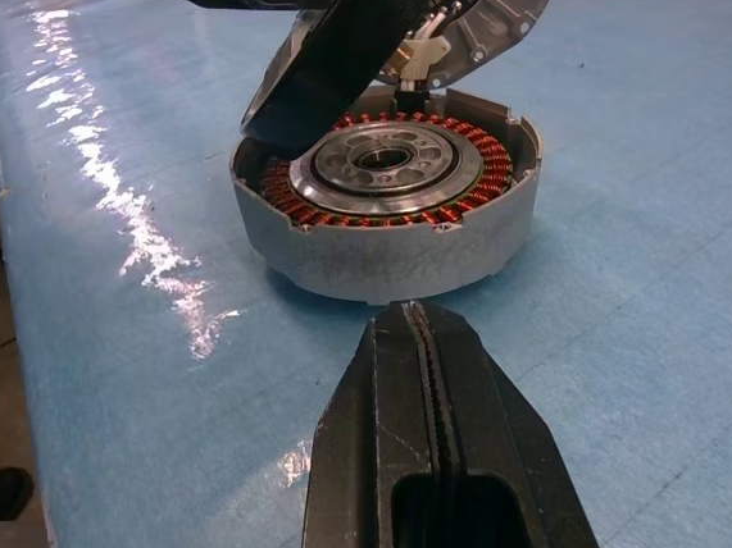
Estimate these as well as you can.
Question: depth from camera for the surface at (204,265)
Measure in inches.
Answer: 7.1 inches

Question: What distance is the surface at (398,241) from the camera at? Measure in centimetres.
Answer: 13.0 centimetres

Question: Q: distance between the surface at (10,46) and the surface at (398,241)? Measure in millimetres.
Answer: 461 millimetres

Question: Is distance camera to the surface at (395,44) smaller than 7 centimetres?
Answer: No

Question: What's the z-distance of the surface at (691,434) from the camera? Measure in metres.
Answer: 0.121 metres

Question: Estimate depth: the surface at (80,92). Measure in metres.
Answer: 0.320 metres

